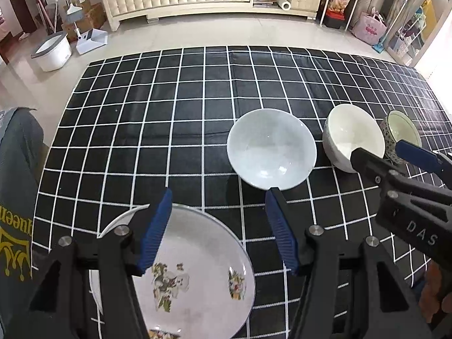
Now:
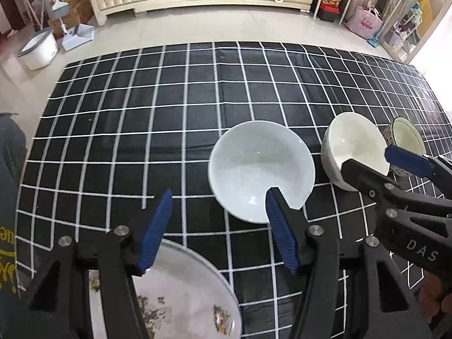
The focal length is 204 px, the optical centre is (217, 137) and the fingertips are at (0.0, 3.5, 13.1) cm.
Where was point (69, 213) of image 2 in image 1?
[93, 192]
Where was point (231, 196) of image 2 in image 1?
[245, 172]
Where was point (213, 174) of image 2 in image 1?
[230, 155]
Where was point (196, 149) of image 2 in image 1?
[214, 135]
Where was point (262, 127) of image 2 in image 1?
[271, 115]
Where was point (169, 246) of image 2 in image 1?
[190, 211]
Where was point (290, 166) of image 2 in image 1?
[295, 148]
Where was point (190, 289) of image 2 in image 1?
[207, 253]
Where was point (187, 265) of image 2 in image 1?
[205, 229]
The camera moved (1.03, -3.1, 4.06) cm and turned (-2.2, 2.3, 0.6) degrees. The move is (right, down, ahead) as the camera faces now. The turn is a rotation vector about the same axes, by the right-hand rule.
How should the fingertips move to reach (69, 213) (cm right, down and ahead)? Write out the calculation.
In image 1: (93, 192)
Lens distortion: too large to triangulate
Depth: about 21.4 cm
Right of the camera: about -20.8 cm
Down from the camera: about 10.8 cm
Offset = (right, down, depth) - fingertips = (-20.8, 10.8, 21.4) - (0.0, 3.5, 13.1) = (-20.8, 7.3, 8.3) cm
Between the fingers? no
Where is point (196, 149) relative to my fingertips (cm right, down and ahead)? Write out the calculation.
In image 1: (214, 135)
Lens distortion: small
With the camera's turn undone = (214, 135) rotated by (2.2, -2.3, -0.6) degrees = (206, 127)
Parallax in y = 127 - 149 = -22 px
Pixels from centre = 127 - 137 = -10 px
Depth = (focal length * move down - pixels from centre * move ahead) / parallax = (204 * (-3.1) - (-10) * 4.06) / (-22) = (-632.4 - (-40.6)) / (-22) = -591.8 / (-22) = 26.9 cm
Right of the camera = (x - centre x) * depth / focal length = (196 - 217) * 26.9 / 204 = -2.8 cm
Down from the camera = (y - centre y) * depth / focal length = (149 - 137) * 26.9 / 204 = 1.6 cm
Offset = (right, down, depth) - fingertips = (-2.8, 1.6, 26.9) - (0.0, 3.5, 13.1) = (-2.8, -1.9, 13.8) cm
Between the fingers? no
